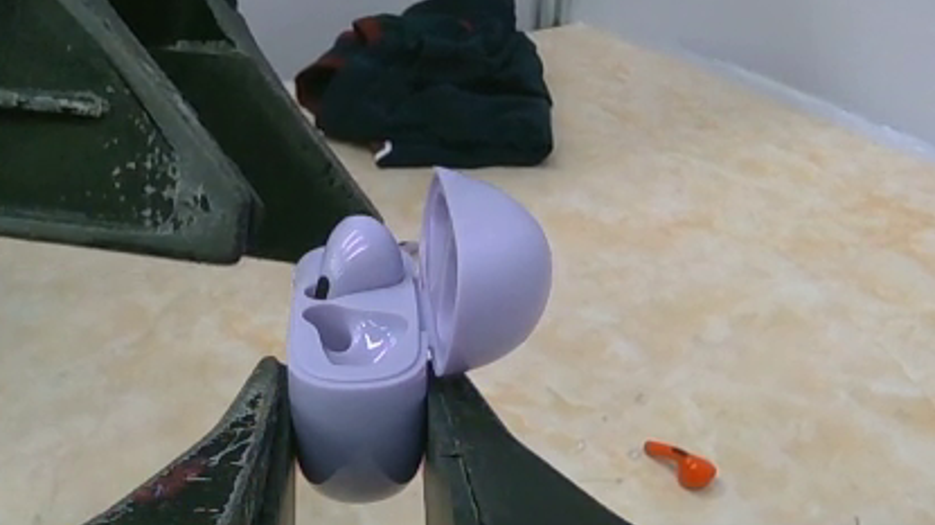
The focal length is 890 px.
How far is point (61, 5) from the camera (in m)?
0.15
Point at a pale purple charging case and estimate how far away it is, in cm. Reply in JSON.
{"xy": [472, 298], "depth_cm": 12.0}
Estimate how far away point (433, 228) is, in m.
0.14
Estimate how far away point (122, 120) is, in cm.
14.8
